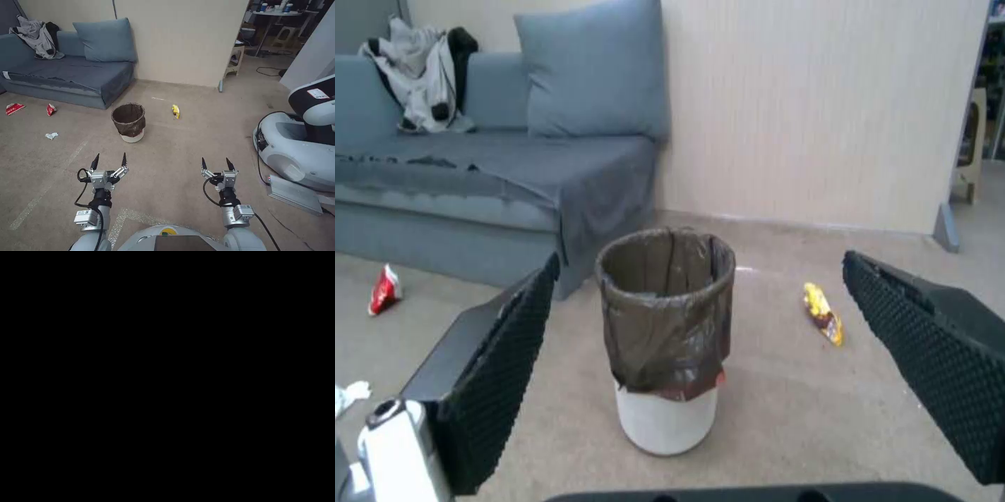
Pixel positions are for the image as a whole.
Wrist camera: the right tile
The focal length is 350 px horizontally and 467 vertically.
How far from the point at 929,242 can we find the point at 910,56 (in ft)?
1.774

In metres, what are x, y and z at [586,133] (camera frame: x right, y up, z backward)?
(-0.367, 0.392, -1.563)

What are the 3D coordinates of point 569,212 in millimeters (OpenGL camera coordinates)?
(-287, 82, -1006)

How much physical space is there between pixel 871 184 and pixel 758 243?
1.717 ft

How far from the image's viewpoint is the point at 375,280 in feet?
4.070

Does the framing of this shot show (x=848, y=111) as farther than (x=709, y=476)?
Yes

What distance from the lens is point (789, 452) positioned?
61.9cm

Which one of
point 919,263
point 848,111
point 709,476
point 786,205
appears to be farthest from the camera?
point 786,205

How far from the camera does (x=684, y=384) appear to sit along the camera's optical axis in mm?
547

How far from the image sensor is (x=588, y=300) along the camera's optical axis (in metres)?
1.091

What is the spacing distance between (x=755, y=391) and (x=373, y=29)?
7.415 ft

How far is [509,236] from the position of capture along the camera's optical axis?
1.100m

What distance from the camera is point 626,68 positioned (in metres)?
1.490

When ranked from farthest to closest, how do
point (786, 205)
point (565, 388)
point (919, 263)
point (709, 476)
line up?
point (786, 205) → point (919, 263) → point (565, 388) → point (709, 476)

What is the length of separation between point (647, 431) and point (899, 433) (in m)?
0.472

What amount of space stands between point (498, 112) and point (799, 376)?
1.680 m

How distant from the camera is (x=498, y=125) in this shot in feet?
5.829

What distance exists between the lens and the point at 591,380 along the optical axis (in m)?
0.792

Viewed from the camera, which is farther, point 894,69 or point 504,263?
point 894,69

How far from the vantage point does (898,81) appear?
131.4 cm

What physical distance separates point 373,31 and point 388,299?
1354 millimetres

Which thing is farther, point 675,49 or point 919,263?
point 675,49

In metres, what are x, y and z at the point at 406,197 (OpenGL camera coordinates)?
(-0.907, 0.138, -1.194)
